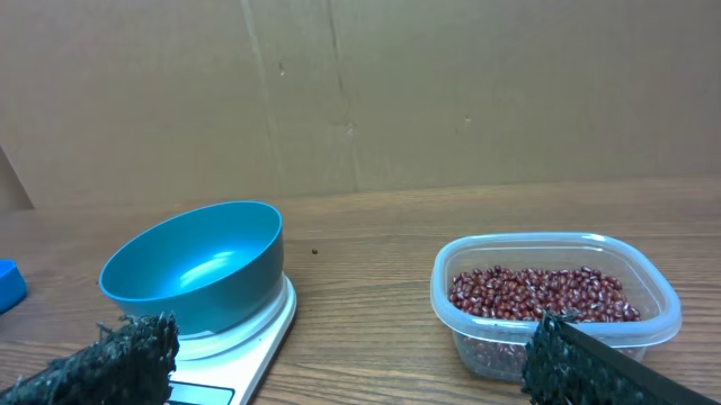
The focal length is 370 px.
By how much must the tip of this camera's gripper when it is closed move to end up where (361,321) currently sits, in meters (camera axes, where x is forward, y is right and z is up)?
(0.268, 0.004, -0.085)

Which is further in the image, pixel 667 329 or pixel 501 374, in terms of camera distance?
pixel 501 374

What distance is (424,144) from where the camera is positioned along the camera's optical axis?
0.595m

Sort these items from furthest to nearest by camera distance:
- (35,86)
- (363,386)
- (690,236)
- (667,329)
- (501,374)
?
(35,86) > (690,236) > (363,386) > (501,374) > (667,329)

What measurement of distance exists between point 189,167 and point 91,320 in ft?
1.150

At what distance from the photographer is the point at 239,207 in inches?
16.26

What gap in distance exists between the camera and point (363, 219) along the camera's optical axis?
557mm

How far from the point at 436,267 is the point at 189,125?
1.841 ft

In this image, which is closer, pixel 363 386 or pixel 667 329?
pixel 667 329

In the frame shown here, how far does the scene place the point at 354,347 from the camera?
0.334 metres

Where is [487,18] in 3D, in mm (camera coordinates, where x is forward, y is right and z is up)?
(501, 179, 251)

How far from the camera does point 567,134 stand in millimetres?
540

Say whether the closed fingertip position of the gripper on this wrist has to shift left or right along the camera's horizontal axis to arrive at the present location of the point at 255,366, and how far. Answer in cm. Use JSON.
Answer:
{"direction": "left", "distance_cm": 8.6}

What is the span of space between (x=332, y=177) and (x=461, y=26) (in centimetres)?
31.3

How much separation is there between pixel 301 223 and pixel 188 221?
196mm

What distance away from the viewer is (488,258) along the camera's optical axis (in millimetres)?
332

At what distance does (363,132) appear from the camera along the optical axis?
0.608 meters

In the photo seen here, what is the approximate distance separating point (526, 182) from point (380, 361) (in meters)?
0.404

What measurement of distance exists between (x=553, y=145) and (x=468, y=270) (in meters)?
0.326

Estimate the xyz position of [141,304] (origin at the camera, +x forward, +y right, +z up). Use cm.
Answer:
(27.5, -16.4, -7.9)

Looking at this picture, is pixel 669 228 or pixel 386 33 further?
pixel 386 33

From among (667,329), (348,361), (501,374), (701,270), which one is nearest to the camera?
(667,329)

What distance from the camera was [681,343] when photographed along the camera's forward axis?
0.285 metres

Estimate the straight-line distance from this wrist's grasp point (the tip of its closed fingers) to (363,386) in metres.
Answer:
0.232

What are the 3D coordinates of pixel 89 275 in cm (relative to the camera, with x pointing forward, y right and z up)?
(53.3, -39.5, -11.0)

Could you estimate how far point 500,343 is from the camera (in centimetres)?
24.5

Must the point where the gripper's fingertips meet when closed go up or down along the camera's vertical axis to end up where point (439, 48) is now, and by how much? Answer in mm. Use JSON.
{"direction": "up", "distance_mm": 256}
